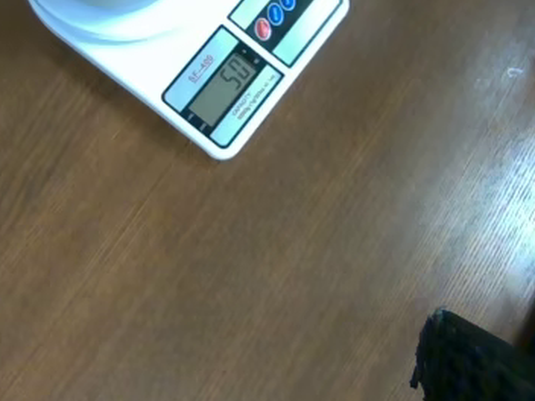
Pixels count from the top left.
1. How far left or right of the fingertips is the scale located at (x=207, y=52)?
7 mm to the right.
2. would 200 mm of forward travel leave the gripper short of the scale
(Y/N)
Y.
